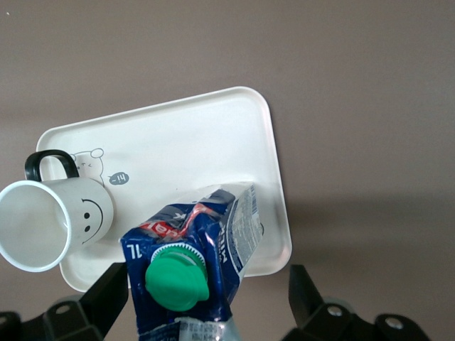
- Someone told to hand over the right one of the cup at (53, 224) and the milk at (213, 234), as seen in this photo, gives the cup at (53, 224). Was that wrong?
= yes
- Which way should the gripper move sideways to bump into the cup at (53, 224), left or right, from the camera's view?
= left
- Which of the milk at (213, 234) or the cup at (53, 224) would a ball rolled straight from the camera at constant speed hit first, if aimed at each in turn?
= the milk
